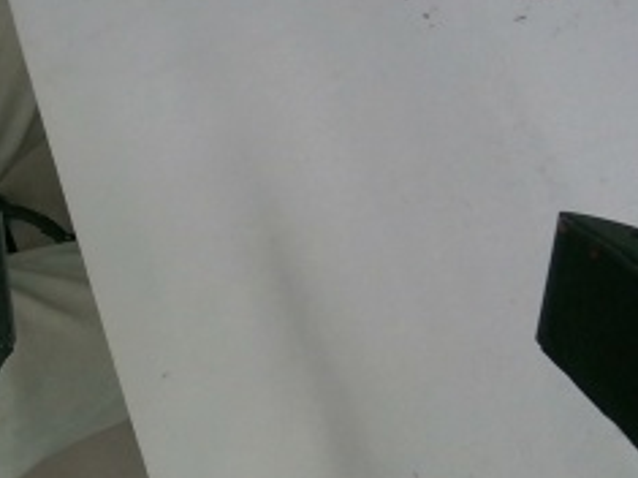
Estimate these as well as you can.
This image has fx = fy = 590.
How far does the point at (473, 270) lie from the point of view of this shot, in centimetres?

around 25.7 centimetres

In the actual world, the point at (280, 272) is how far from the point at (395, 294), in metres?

around 0.048 metres

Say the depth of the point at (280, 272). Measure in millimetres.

around 254 millimetres

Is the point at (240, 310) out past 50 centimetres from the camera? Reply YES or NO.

NO

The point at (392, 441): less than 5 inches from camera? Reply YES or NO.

NO

